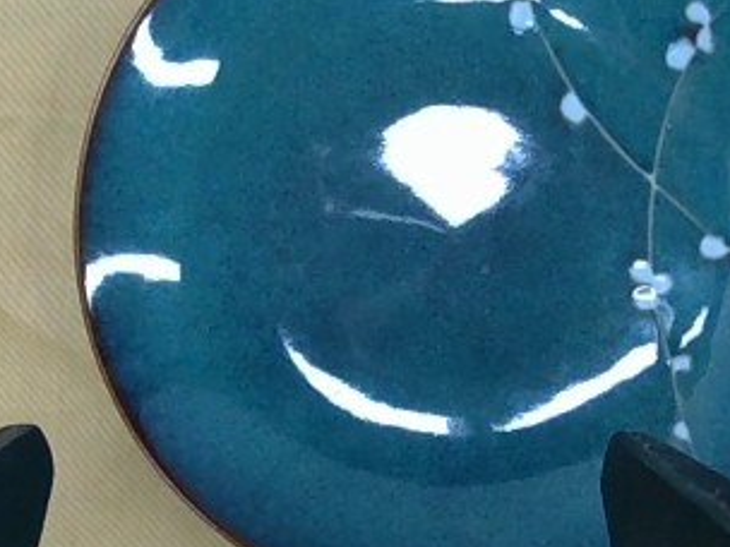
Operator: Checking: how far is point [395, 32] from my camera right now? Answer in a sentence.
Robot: I'd estimate 27.3 centimeters.
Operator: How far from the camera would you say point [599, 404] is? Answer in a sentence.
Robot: It's roughly 27.7 centimeters from the lens.
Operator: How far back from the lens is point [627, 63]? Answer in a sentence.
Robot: The camera is 27.1 centimeters from point [627, 63].
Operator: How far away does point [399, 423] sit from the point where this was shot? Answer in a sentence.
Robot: I'd say 27.8 centimeters.
